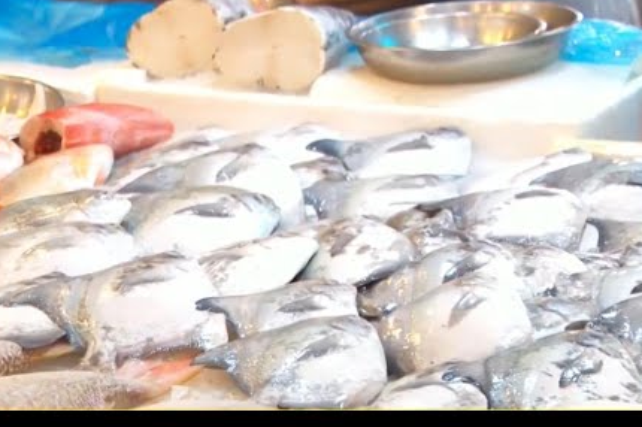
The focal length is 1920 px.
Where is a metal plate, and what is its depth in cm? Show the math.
Position in the image: (463, 57)
Opposite edges: (359, 48), (568, 33)
Size in pixels = √((568 − 359)² + (48 − 33)²) = 210 px
True size ≈ 29.0 cm
Depth = focal length × true size ÷ size in pixels = 1920 × 29.0 ÷ 210 = 265.1 cm
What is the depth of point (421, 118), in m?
2.51
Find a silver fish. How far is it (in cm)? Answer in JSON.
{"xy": [51, 391], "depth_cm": 177.1}
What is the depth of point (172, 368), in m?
1.85
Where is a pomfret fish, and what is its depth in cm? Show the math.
Position in the image: (132, 309)
Opposite edges: (6, 302), (223, 320)
Size in pixels = √((223 − 6)² + (320 − 302)²) = 218 px
True size ≈ 21.4 cm
Depth = focal length × true size ÷ size in pixels = 1920 × 21.4 ÷ 218 = 188.5 cm
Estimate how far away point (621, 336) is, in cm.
181.9
